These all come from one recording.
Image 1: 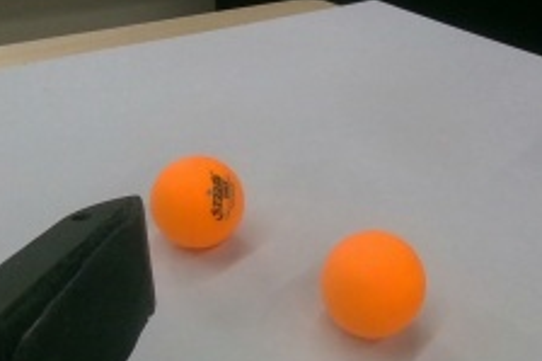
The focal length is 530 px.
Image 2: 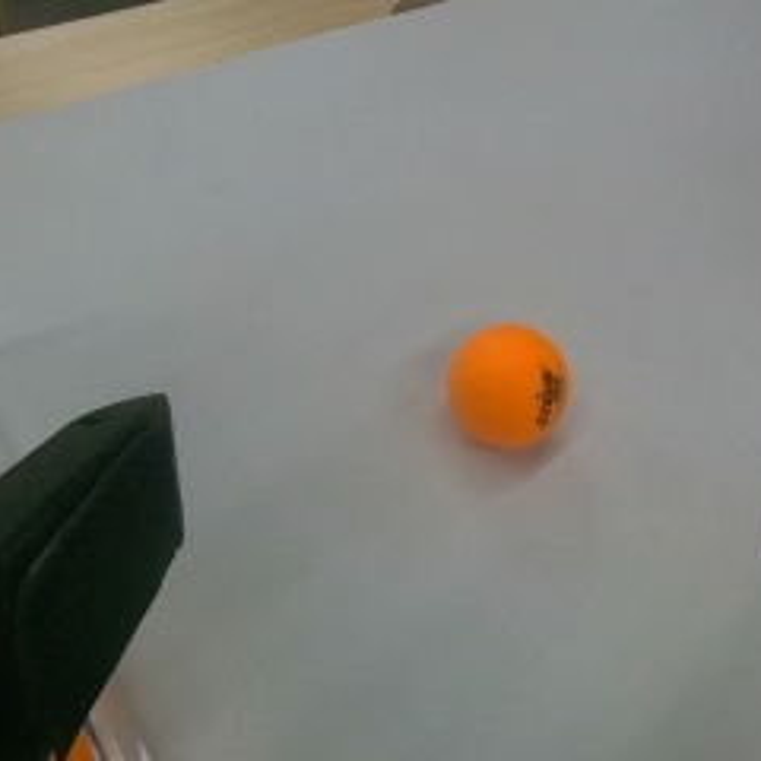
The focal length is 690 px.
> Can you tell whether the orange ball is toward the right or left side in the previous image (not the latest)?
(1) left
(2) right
2
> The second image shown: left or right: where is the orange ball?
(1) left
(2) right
2
